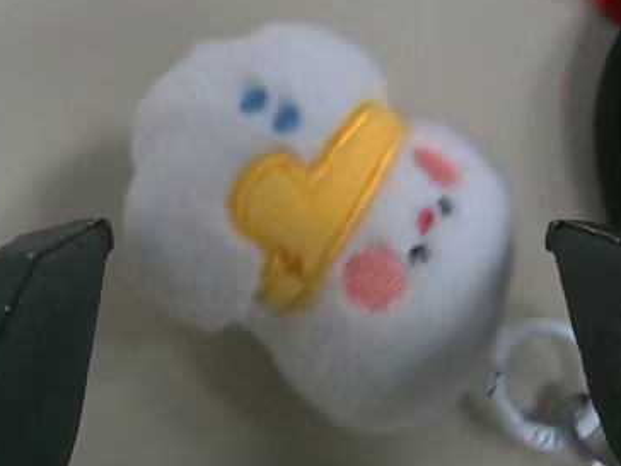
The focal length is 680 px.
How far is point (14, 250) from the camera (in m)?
0.079
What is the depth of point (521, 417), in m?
0.115
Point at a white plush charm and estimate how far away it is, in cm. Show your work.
Pixel: (309, 219)
Endpoints: (141, 101), (493, 330)
Apparent size = √((493 - 141)² + (330 - 101)²) = 420 px
Actual size ≈ 6.7 cm
Distance from the camera = focal length · actual size / apparent size = 680 · 6.7 / 420 = 10.8 cm
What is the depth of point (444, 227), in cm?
10.3
